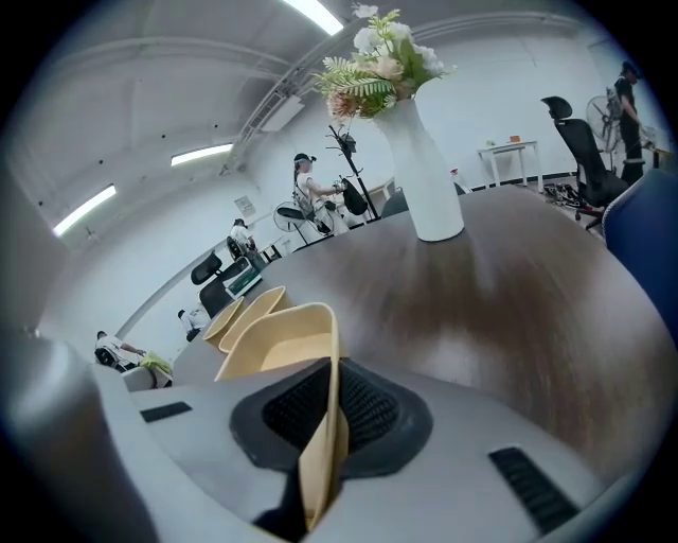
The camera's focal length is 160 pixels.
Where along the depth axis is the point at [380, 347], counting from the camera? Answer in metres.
0.16m
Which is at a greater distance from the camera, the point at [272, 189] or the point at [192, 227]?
The point at [272, 189]
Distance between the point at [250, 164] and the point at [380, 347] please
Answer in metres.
5.29m
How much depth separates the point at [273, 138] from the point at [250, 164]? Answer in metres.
0.64m
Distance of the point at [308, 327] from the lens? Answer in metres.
0.15m
